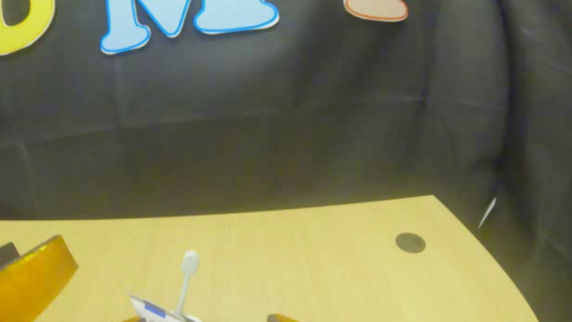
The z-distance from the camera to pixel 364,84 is 22.2 in.
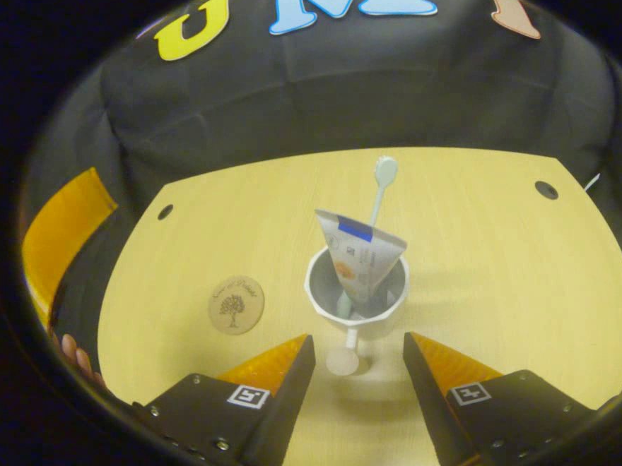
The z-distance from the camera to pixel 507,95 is 10.2 in.
